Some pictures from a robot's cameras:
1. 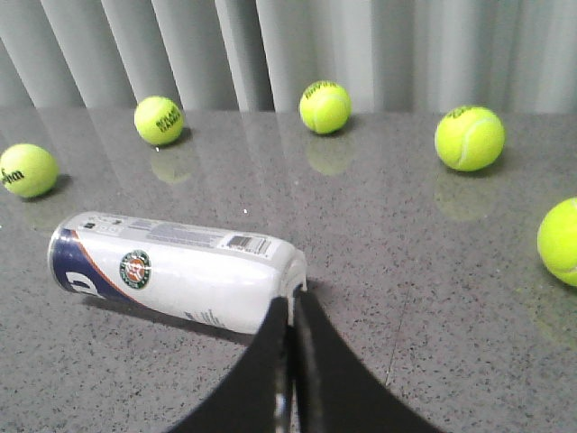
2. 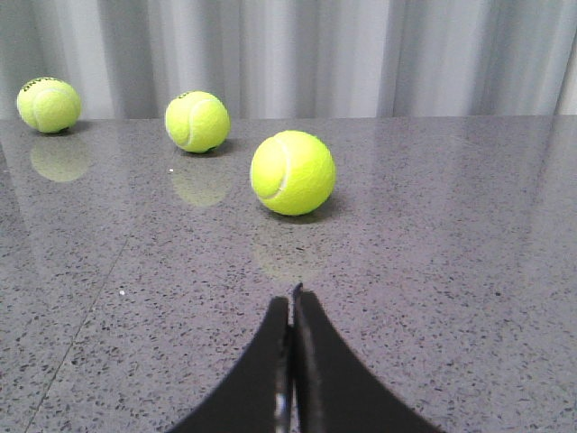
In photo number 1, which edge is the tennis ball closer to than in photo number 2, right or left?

Right

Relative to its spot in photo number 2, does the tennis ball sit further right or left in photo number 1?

Right

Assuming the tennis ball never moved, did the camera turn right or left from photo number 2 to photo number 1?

Left

